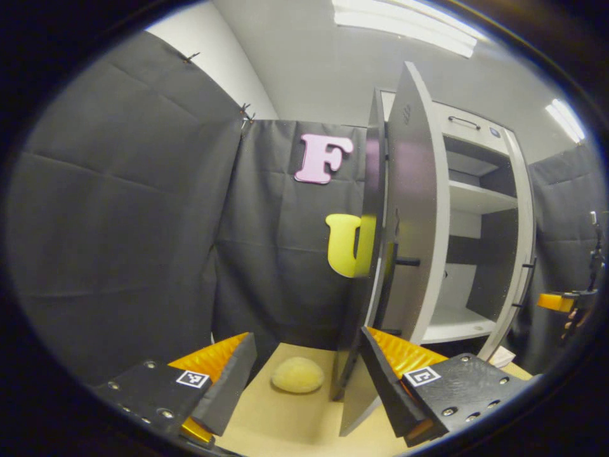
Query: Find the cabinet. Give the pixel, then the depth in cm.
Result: (469, 209), 57.5 cm
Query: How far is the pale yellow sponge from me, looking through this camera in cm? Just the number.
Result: 53.2
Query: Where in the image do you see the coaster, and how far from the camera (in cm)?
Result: Not in the image.
